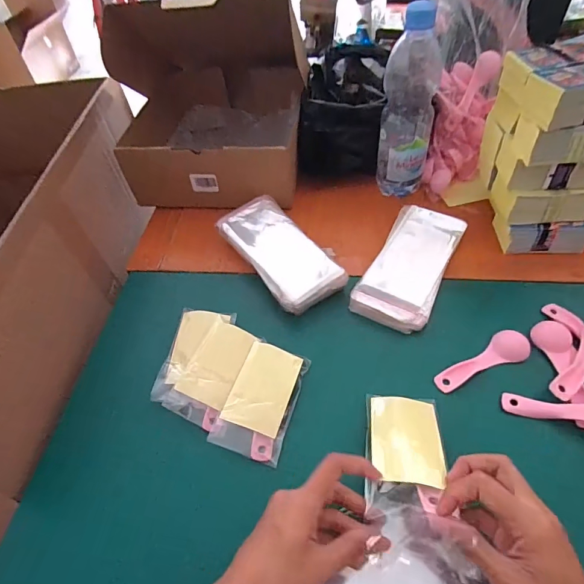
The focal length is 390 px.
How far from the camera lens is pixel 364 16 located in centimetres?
81.0

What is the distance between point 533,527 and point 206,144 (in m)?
0.720

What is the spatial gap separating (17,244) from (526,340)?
21.27 inches

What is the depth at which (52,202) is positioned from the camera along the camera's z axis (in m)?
0.446

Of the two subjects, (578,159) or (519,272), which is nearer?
(578,159)

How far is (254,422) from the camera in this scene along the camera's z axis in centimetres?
38.5

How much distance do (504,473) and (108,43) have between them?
2.240ft

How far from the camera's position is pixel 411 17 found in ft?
1.421

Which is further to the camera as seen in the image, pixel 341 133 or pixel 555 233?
pixel 341 133

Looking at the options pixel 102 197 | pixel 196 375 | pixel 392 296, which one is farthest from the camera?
pixel 102 197

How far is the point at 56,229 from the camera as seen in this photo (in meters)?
0.450

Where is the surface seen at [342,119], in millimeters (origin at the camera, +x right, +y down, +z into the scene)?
(72, -252, 576)

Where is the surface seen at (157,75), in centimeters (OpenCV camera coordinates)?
(-22.1, -35.6, 63.5)

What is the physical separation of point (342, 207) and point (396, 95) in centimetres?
16.5

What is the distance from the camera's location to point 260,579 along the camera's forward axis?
25.6 centimetres

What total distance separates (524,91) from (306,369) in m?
0.390

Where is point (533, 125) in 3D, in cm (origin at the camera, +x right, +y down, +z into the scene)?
(25.7, -17.8, 43.1)

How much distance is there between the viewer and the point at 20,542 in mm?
341

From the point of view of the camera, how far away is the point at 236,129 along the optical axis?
0.739 meters

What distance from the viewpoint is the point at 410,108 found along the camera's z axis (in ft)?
1.654

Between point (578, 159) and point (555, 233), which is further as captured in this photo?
point (555, 233)

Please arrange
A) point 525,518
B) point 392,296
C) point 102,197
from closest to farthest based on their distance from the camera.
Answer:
1. point 525,518
2. point 392,296
3. point 102,197

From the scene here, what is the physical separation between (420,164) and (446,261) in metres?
0.150
